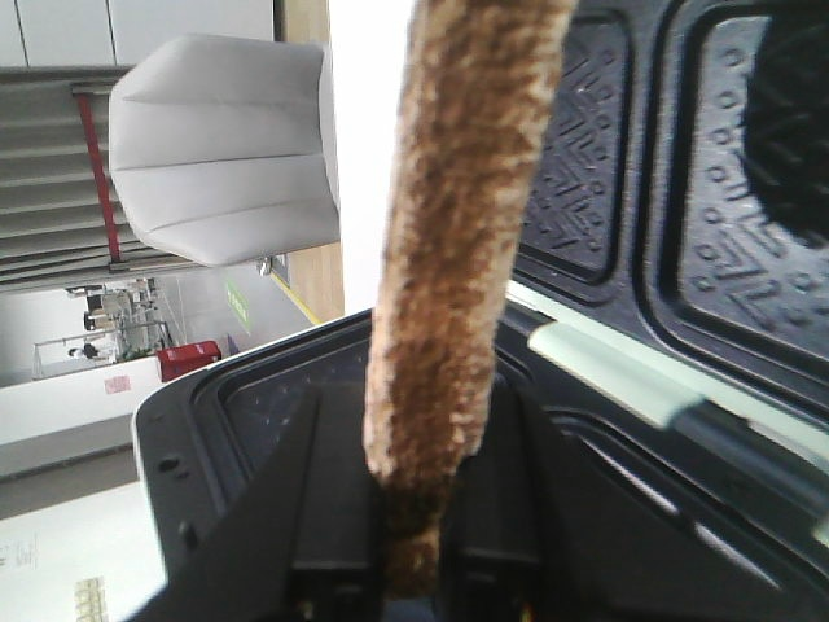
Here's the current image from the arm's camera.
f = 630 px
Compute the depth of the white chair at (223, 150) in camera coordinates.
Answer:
About 54.8 in.
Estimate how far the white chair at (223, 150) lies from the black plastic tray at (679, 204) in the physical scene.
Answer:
About 51.4 in.
